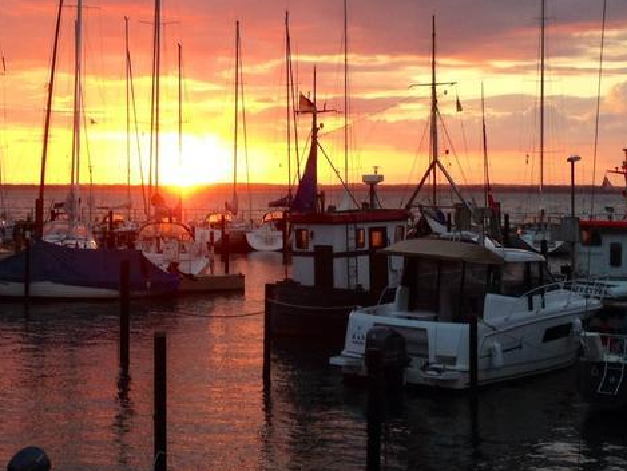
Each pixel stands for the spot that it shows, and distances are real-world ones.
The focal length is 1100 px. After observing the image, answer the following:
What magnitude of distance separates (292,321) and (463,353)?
30.0 feet

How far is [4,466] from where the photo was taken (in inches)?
794

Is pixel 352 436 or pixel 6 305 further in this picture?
pixel 6 305

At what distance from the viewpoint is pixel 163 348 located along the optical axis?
59.8ft

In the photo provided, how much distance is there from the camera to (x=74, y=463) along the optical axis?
2062 cm

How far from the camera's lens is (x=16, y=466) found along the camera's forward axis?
52.8 ft

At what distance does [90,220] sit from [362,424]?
165ft

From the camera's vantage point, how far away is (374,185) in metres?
38.4

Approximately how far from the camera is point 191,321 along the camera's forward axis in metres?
42.1

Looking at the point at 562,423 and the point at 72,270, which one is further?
the point at 72,270

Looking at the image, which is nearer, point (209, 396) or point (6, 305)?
point (209, 396)

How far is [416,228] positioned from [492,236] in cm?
1033

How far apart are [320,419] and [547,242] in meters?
35.5

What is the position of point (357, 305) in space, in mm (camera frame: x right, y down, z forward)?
(1325, 2138, 34332)

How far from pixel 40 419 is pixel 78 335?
13.5 m

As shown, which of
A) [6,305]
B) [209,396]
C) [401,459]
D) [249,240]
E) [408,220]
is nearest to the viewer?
[401,459]

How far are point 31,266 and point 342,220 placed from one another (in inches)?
613

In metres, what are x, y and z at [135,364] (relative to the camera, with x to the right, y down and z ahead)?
(-5.17, 3.74, 31.91)

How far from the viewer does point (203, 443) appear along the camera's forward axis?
22660 millimetres

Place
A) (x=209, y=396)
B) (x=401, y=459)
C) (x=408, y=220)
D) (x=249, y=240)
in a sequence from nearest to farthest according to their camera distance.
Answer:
(x=401, y=459)
(x=209, y=396)
(x=408, y=220)
(x=249, y=240)

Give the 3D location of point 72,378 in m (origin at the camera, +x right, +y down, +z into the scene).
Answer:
(-6.47, 3.83, 29.42)

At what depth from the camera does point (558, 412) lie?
2571 centimetres

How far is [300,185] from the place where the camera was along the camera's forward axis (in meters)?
43.8
